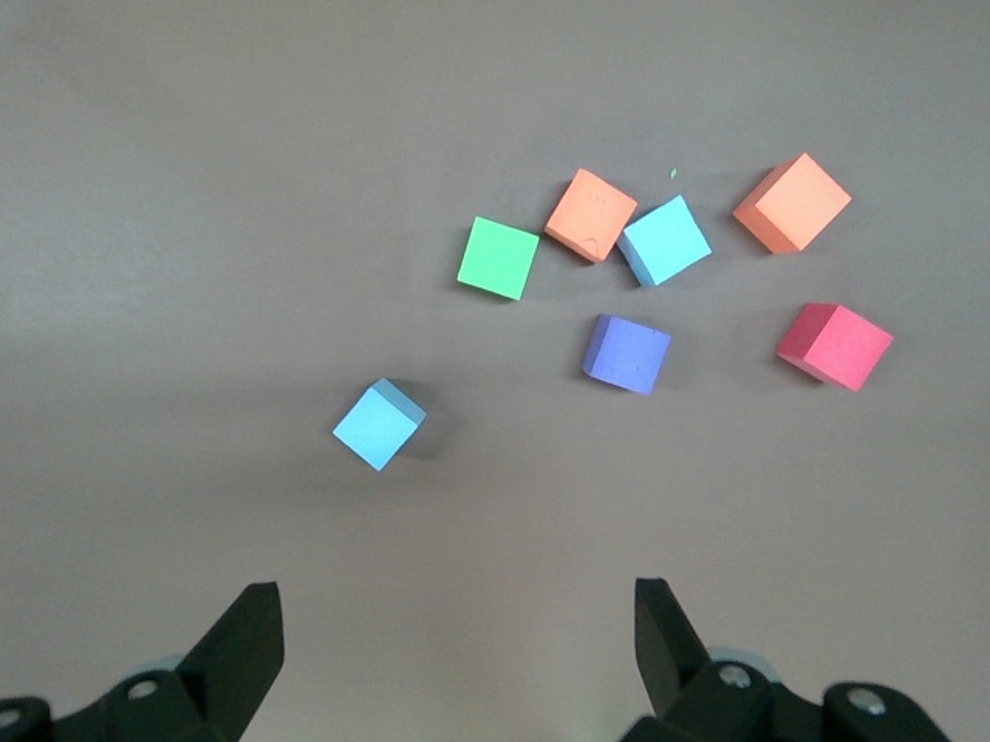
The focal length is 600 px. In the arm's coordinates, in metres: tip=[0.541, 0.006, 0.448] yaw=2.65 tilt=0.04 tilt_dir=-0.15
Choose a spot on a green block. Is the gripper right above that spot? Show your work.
Green block: pixel (500, 254)
Going straight down, the gripper lands at: (501, 373)
Gap right in the image ~ 0.002 m
Gap up in the image ~ 0.117 m
Image right, in the arm's axes = (cos(yaw), sin(yaw)) = (cos(2.65), sin(2.65)) = (-0.882, 0.472)
Image up, in the arm's axes = (-sin(yaw), cos(yaw)) = (-0.472, -0.882)
Move = gap right * image right + gap up * image up = 0.002 * (-0.882, 0.472) + 0.117 * (-0.472, -0.882) = (-0.057, -0.102) m
New position = tip + move = (0.541, 0.006) + (-0.057, -0.102) = (0.484, -0.096) m
Distance to move = sqrt((-0.057)**2 + (-0.102)**2) = 0.117 m
Lined up (within 0.02 m)? 0.117 >= 0.02, so no
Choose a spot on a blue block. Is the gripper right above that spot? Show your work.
Blue block: pixel (382, 421)
Going straight down, the gripper lands at: (501, 373)
Gap right in the image ~ -0.110 m
Gap up in the image ~ -0.035 m
Image right, in the arm's axes = (cos(yaw), sin(yaw)) = (cos(2.65), sin(2.65)) = (-0.882, 0.472)
Image up, in the arm's axes = (-sin(yaw), cos(yaw)) = (-0.472, -0.882)
Move = gap right * image right + gap up * image up = -0.110 * (-0.882, 0.472) + (-0.035) * (-0.472, -0.882) = (0.114, -0.021) m
New position = tip + move = (0.541, 0.006) + (0.114, -0.021) = (0.655, -0.015) m
Distance to move = sqrt(0.114**2 + (-0.021)**2) = 0.116 m
Lined up (within 0.02 m)? 0.116 >= 0.02, so no
